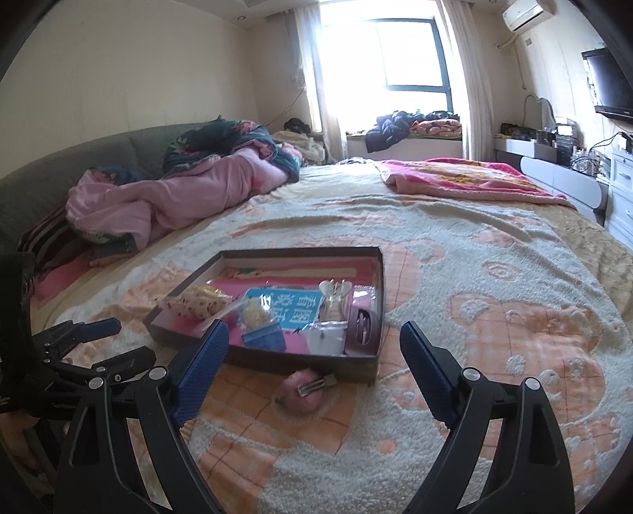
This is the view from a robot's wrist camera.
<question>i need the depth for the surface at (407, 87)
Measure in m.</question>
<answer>2.47 meters.</answer>
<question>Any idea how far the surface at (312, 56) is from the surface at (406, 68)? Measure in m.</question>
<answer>1.36 meters.</answer>
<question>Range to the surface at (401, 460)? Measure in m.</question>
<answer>0.12 meters.</answer>
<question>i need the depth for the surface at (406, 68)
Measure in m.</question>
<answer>2.38 meters.</answer>
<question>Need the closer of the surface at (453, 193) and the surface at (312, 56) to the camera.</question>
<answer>The surface at (453, 193).</answer>
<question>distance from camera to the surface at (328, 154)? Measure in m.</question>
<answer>2.46 meters.</answer>
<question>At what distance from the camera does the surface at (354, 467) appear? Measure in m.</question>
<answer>0.13 meters.</answer>
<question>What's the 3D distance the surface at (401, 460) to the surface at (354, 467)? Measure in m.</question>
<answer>0.04 meters.</answer>
